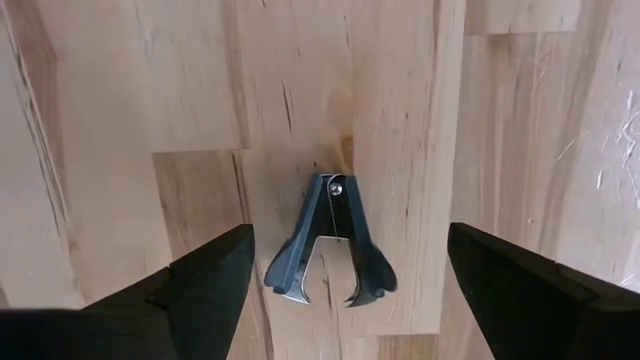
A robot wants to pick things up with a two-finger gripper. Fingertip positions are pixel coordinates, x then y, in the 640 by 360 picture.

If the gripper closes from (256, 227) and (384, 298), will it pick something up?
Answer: Yes

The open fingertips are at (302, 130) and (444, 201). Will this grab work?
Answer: No

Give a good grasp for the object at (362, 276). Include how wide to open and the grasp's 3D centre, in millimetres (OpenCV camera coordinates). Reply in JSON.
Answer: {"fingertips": [[264, 212], [414, 273]], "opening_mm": 76, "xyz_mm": [8, 29, 148]}

